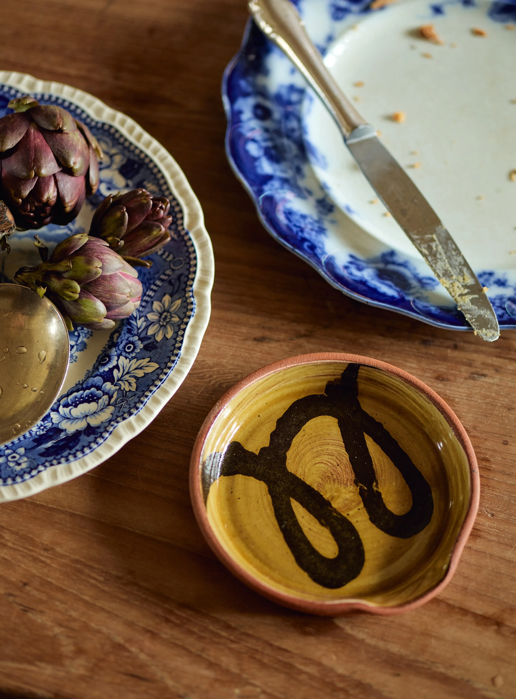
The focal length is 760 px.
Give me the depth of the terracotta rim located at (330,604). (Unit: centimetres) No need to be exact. ~35 centimeters.
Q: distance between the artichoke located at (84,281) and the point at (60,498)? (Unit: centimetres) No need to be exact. ~12 centimeters.
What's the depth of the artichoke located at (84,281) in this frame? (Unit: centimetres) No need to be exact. ~40 centimeters.
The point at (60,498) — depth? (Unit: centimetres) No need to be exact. ~41 centimeters.
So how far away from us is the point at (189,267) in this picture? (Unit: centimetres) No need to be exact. ~45 centimeters.
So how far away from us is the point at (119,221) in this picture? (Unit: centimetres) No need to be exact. ~43 centimeters.
